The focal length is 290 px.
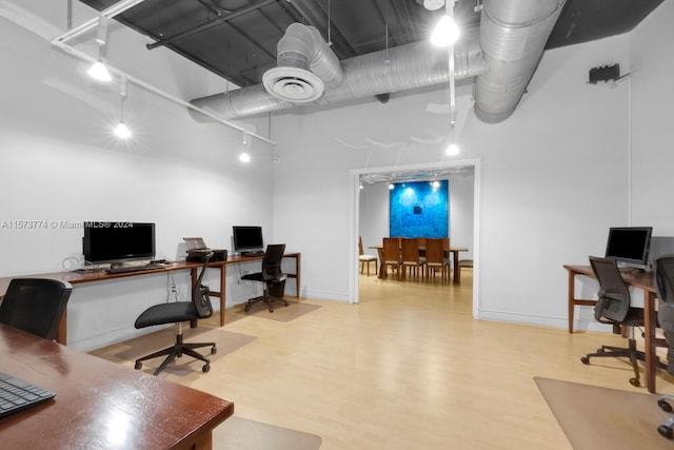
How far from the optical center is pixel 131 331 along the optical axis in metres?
3.42

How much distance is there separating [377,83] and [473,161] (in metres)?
1.80

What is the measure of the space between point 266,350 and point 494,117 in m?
4.04

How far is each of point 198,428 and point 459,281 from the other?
6816 mm

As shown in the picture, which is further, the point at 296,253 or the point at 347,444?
the point at 296,253

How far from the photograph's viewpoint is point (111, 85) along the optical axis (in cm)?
327

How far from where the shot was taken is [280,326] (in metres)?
3.82

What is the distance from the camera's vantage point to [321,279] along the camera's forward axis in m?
5.24

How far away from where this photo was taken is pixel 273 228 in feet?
18.7

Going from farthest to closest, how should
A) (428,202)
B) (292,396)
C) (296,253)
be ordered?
(428,202), (296,253), (292,396)

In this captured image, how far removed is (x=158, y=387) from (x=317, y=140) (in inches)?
191

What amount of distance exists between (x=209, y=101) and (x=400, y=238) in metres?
4.73

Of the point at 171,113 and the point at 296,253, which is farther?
the point at 296,253

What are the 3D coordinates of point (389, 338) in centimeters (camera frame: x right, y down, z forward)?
(61, 133, 344)

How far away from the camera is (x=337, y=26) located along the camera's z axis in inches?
138

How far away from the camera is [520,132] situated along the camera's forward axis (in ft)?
12.9

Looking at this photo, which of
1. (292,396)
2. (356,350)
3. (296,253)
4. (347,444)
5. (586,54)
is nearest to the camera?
(347,444)

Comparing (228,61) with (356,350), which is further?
(228,61)

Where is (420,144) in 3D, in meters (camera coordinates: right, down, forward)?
(1.30, -1.24, 4.55)

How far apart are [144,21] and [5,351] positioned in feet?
12.5

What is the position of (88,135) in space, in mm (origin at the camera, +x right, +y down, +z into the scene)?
(-2596, -937, 3082)

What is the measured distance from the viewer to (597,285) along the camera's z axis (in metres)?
3.62

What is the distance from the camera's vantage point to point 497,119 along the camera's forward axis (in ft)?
13.1
